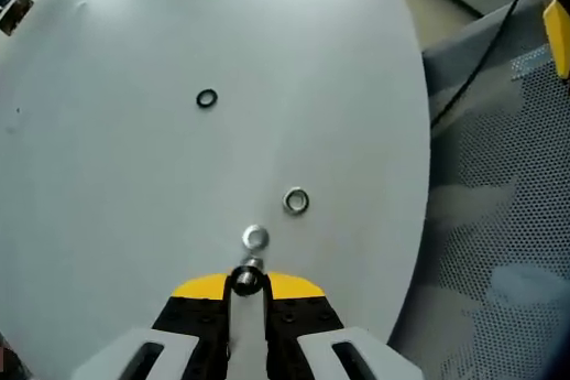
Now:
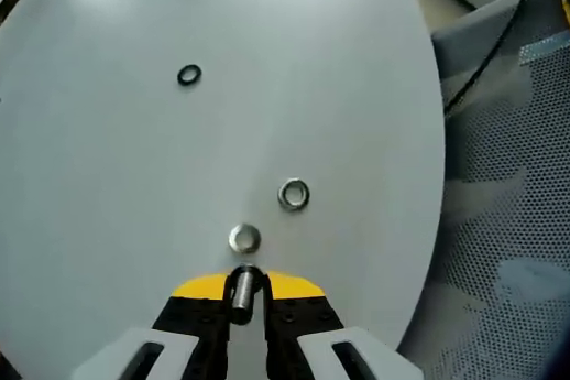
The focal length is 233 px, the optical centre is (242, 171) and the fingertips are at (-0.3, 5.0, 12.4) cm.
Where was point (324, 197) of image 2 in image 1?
[323, 204]
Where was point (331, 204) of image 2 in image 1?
[330, 210]
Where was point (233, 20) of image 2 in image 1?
[242, 43]
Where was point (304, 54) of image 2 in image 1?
[306, 75]
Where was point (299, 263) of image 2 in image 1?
[302, 264]
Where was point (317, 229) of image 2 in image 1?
[316, 233]
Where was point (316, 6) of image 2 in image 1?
[317, 26]
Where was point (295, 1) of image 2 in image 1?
[298, 22]
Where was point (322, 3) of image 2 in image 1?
[323, 24]
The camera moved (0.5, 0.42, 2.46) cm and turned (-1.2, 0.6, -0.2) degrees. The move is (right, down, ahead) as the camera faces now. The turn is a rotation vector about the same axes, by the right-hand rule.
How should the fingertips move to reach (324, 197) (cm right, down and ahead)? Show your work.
In image 1: (323, 204)
Lens distortion: small
With the camera's turn undone = (323, 204) rotated by (1.2, -0.6, 0.2) degrees = (320, 199)
Shift in x = 320 - 324 = -4 px, too small to triangulate
Estimated depth ≈ 13.9 cm
Right of the camera ≈ 5.1 cm
Down from the camera ≈ 1.7 cm
From the fingertips = (right, down, depth) - fingertips = (5.1, 1.7, 13.9) - (-0.3, 5.0, 12.4) = (5.4, -3.3, 1.5) cm
Between the fingers? no
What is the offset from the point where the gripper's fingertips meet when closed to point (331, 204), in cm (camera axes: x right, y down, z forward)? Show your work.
In image 1: (330, 210)
Lens distortion: small
With the camera's turn undone = (330, 210) rotated by (1.2, -0.6, 0.2) degrees = (327, 205)
Shift in x = 327 - 331 = -4 px, too small to triangulate
Estimated depth ≈ 13.7 cm
Right of the camera ≈ 5.5 cm
Down from the camera ≈ 2.1 cm
From the fingertips = (right, down, depth) - fingertips = (5.5, 2.1, 13.7) - (-0.3, 5.0, 12.4) = (5.8, -2.9, 1.3) cm
Between the fingers? no
